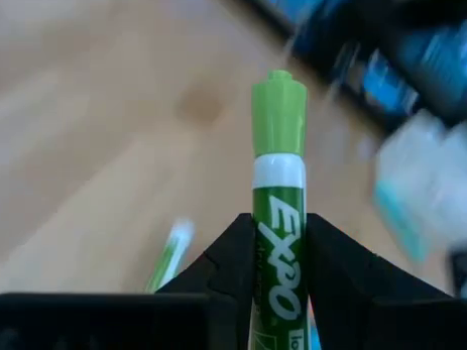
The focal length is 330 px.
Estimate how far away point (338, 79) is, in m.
0.582
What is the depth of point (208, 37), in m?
0.466
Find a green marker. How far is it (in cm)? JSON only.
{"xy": [280, 325], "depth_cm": 9.3}
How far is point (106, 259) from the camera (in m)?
0.236
